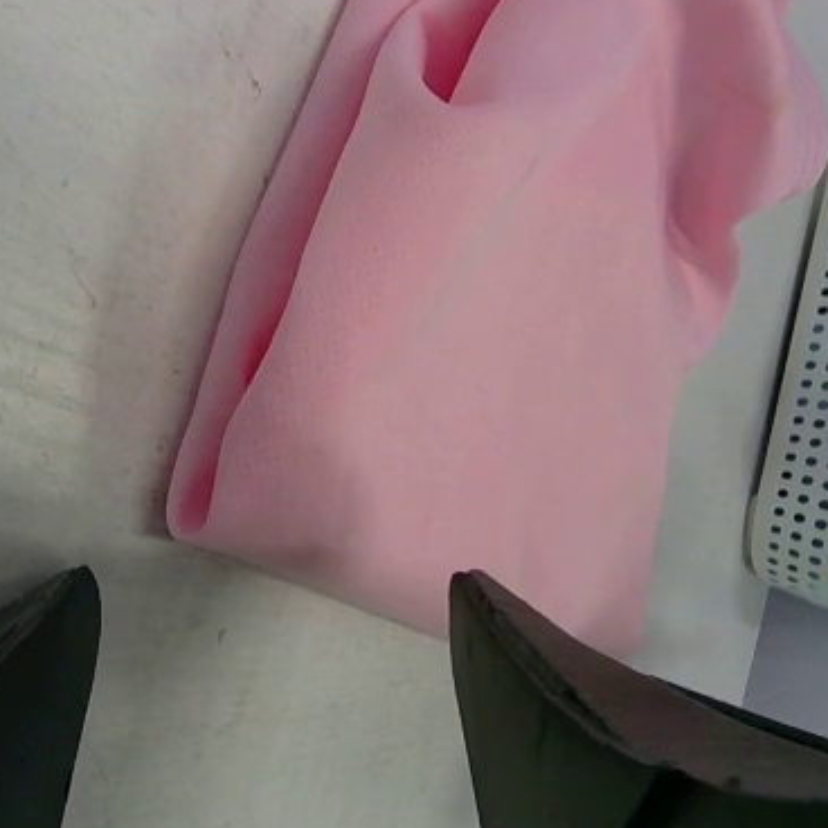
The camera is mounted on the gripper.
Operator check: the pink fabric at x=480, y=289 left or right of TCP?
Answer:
Right
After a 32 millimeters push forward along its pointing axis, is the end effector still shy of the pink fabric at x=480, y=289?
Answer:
Yes
